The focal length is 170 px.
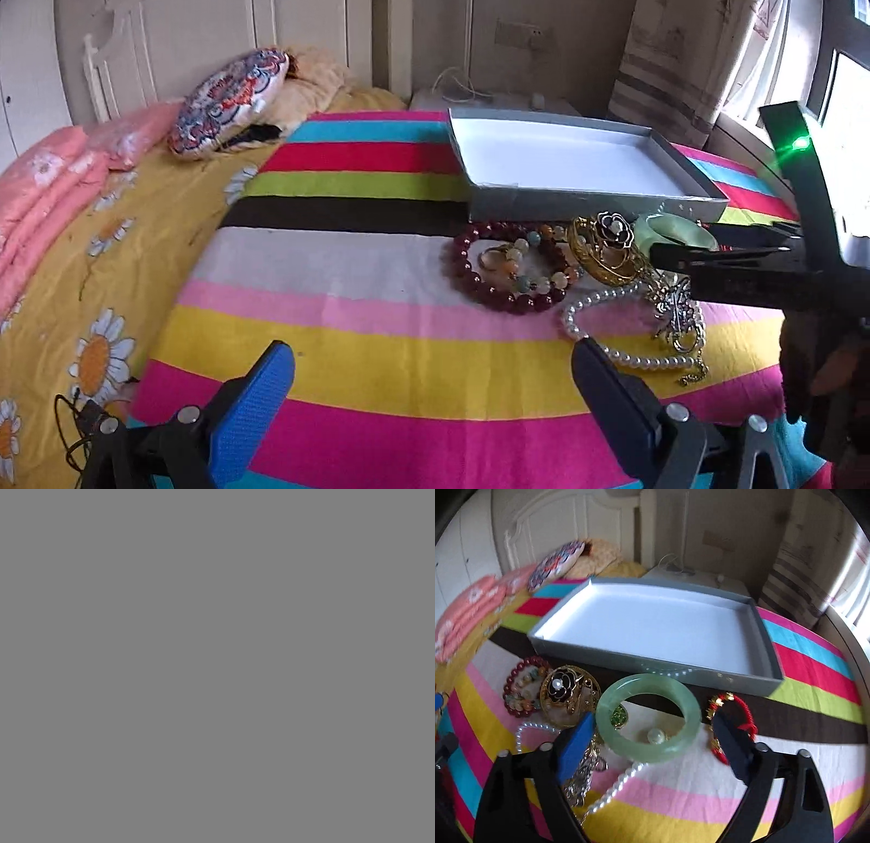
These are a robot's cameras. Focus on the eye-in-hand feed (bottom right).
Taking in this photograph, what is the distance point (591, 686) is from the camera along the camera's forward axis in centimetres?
14.9

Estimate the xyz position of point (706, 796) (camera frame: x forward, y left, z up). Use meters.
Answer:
(0.097, -0.040, -0.098)

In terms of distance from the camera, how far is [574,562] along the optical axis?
62.1 centimetres

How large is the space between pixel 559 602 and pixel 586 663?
11.8 centimetres

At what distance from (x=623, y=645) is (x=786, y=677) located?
21.5 centimetres

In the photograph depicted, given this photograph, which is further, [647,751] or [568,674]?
[568,674]

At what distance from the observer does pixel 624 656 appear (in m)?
0.15

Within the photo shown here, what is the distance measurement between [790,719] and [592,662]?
228mm

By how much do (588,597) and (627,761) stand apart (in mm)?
266

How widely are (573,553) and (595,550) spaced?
0.18m

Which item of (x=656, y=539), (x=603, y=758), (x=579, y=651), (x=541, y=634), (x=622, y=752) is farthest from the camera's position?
(x=656, y=539)

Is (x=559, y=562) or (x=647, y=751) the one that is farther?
(x=559, y=562)

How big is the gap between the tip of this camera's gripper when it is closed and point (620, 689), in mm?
34

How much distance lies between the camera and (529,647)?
197mm

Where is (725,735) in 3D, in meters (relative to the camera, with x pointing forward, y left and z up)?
(0.088, -0.042, -0.039)

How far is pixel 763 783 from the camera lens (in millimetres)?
45

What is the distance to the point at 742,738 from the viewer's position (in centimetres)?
7.6

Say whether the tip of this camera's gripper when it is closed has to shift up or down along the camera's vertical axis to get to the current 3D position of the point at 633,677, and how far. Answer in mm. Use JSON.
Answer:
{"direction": "up", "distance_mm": 30}

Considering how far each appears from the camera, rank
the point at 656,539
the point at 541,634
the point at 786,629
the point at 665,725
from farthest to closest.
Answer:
the point at 656,539 > the point at 786,629 > the point at 541,634 > the point at 665,725

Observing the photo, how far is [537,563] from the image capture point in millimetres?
902

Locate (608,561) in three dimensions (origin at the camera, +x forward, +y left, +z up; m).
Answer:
(0.757, 0.246, 0.586)

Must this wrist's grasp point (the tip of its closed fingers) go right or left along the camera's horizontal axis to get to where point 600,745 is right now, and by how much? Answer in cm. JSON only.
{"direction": "left", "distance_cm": 4.5}

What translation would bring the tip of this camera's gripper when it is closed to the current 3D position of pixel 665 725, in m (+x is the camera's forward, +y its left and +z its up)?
(0.008, -0.008, -0.011)

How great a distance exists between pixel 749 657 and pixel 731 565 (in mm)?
843

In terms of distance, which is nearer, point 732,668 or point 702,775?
point 702,775

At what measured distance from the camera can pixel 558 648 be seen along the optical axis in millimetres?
162

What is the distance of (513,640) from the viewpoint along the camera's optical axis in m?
0.21
